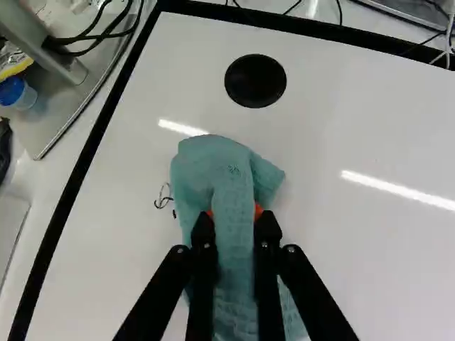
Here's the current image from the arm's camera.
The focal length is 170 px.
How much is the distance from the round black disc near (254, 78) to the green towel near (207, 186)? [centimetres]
Best guess: 19 cm.

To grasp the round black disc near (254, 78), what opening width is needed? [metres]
I'd put it at 0.09 m.

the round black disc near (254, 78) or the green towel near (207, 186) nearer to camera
Closer: the green towel

